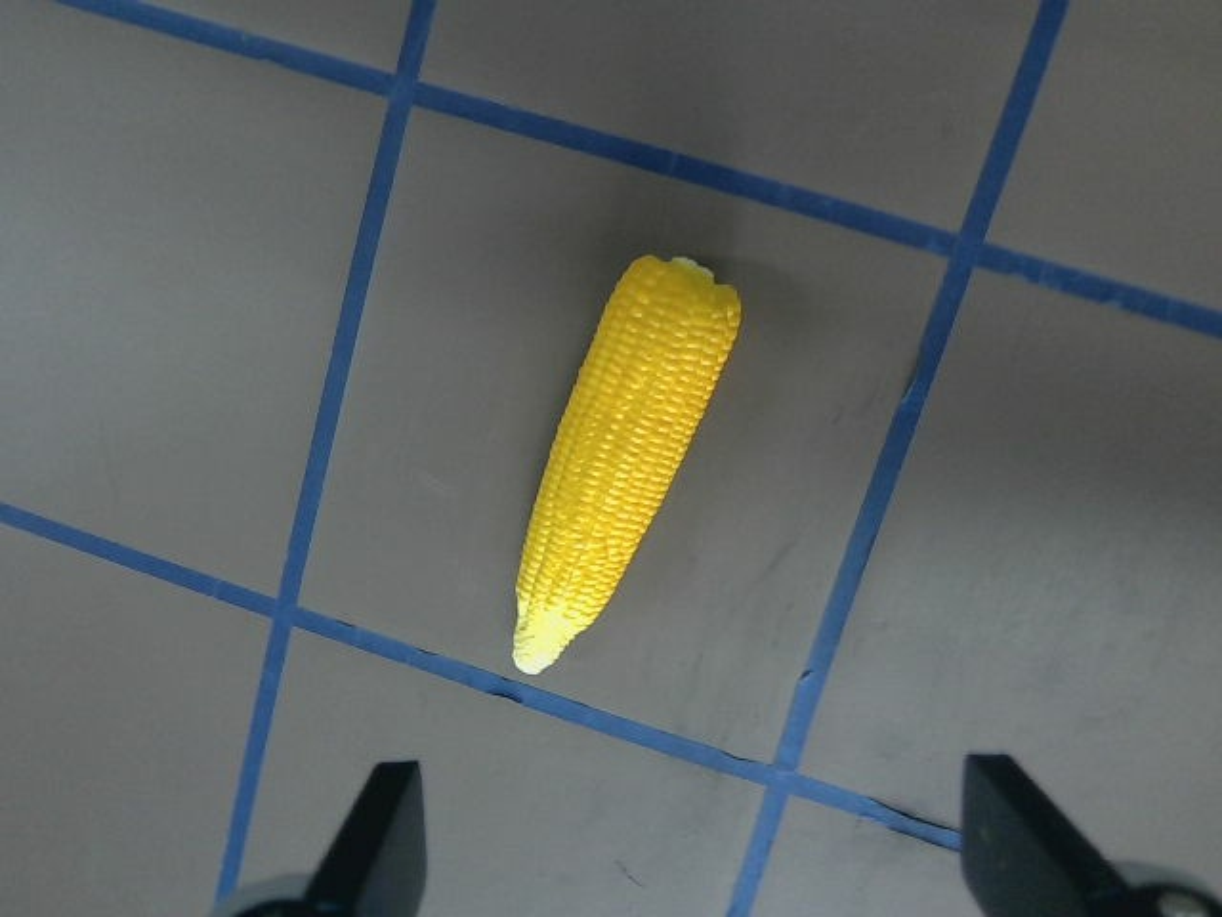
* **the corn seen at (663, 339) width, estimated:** 4.8 cm
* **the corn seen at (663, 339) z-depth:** 32.3 cm
